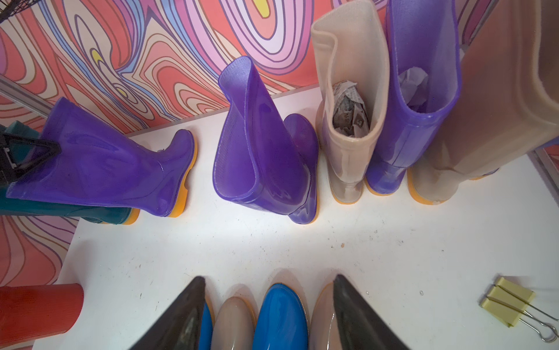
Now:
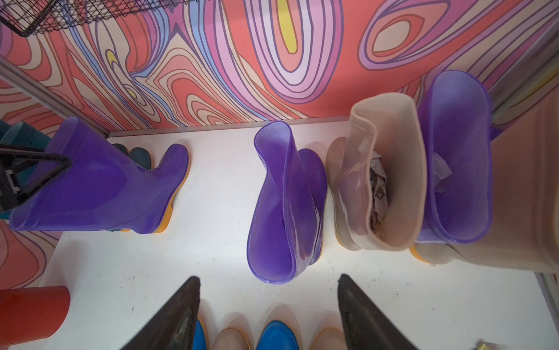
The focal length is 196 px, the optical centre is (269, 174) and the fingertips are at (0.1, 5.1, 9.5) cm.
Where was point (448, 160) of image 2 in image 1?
[425, 66]
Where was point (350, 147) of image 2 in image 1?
[321, 76]
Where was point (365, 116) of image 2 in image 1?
[326, 30]
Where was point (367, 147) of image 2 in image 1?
[330, 62]
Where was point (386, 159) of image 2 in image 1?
[362, 86]
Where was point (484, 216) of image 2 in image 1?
[454, 84]
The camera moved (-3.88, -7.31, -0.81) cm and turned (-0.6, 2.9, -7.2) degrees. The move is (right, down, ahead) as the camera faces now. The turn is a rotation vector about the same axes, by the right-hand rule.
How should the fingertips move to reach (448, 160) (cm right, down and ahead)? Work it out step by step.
Same point in image 1: (425, 66)
Lens distortion: small, but non-square pixels can throw off triangulation
Estimated depth ~ 22.8 cm
Right of the camera = (x - centre x) * depth / focal length = (448 - 269) * 22.8 / 196 = 20.8 cm
Down from the camera = (y - centre y) * depth / focal length = (160 - 174) * 22.8 / 196 = -1.6 cm
From the fingertips = (right, down, depth) - fingertips = (20.8, -1.6, 22.8) - (0.1, 5.1, 9.5) = (20.7, -6.7, 13.3) cm
Between the fingers? no
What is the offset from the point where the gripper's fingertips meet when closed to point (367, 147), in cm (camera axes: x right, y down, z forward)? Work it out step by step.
Same point in image 1: (330, 62)
Lens distortion: small
Without the rotation = (330, 62) rotated by (0.6, -2.9, 7.2) degrees = (333, 69)
Disparity in y = 69 - 147 = -78 px
Pixels from centre = 69 - 174 = -105 px
Depth = (focal length * move down - pixels from centre * move ahead) / disparity = (196 * (-7.31) - (-105) * (-0.81)) / (-78) = (-1432.76 - 85.05) / (-78) = -1517.81 / (-78) = 19.5 cm
Right of the camera = (x - centre x) * depth / focal length = (367 - 269) * 19.5 / 196 = 9.8 cm
Down from the camera = (y - centre y) * depth / focal length = (147 - 174) * 19.5 / 196 = -2.7 cm
From the fingertips = (right, down, depth) - fingertips = (9.8, -2.7, 19.5) - (0.1, 5.1, 9.5) = (9.7, -7.8, 10.0) cm
Between the fingers? no
